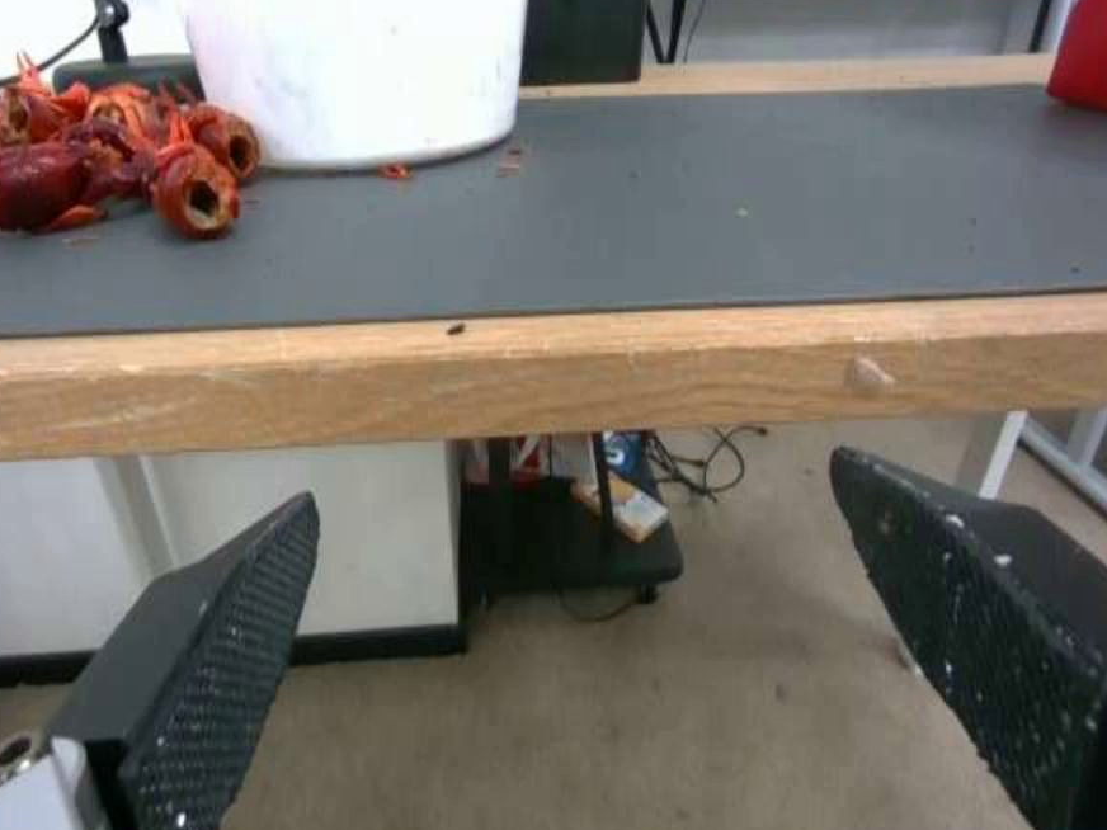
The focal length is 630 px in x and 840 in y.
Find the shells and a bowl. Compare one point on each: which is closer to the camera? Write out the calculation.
Shells: at (76, 165), depth ≈ 27.0 cm
Bowl: at (356, 65), depth ≈ 30.9 cm
Depths: 27.0 < 30.9
Closer to the camera: shells
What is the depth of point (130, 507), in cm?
94.8
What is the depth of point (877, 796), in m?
0.942
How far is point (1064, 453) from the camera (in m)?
1.559
